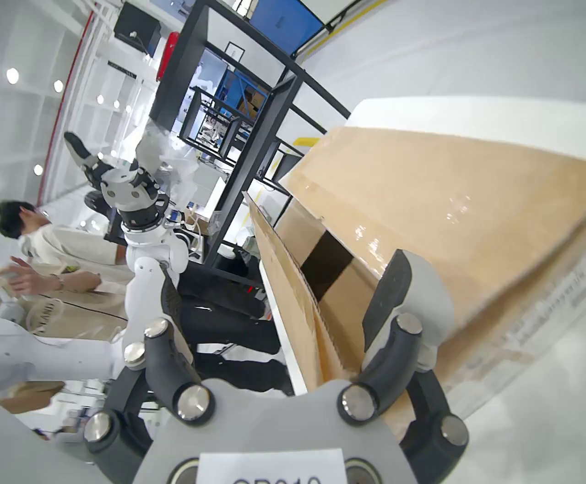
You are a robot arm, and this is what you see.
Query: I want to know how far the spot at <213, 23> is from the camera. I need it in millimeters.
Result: 2826 millimeters.
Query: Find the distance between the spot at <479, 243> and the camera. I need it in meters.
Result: 0.122 meters.
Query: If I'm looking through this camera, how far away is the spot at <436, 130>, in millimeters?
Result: 370 millimeters.
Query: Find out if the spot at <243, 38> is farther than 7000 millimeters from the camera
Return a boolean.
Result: False
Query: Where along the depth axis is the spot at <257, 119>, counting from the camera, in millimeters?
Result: 1002 millimeters.
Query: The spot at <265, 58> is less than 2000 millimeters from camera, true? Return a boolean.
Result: False
